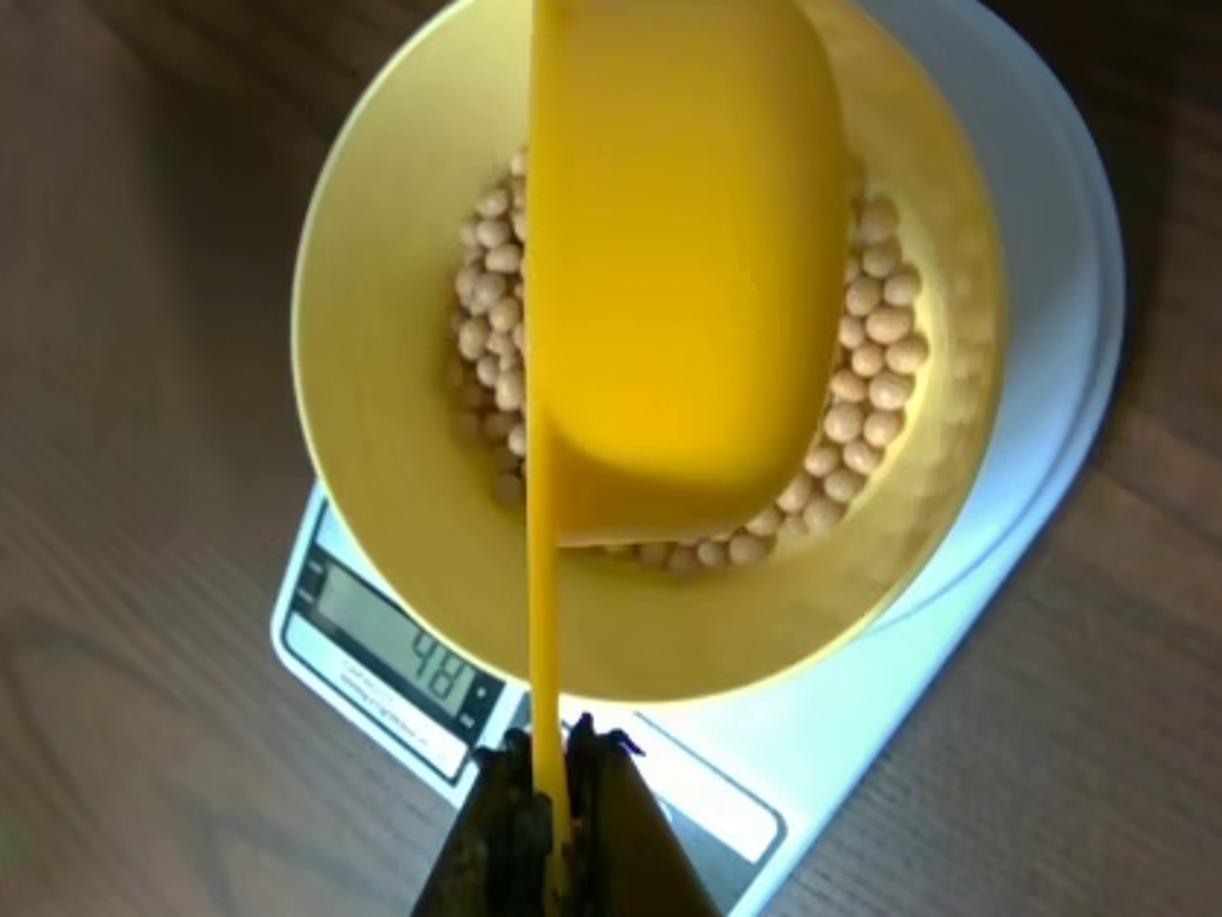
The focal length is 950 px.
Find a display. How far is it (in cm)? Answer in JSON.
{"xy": [353, 606], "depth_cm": 26.0}
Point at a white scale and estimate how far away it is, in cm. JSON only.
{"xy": [755, 761], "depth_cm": 21.0}
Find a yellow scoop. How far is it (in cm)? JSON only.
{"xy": [691, 158], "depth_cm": 8.8}
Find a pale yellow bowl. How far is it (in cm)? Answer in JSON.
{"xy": [670, 638], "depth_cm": 16.7}
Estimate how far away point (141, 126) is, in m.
0.30
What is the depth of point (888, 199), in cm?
16.0
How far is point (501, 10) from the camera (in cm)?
15.1
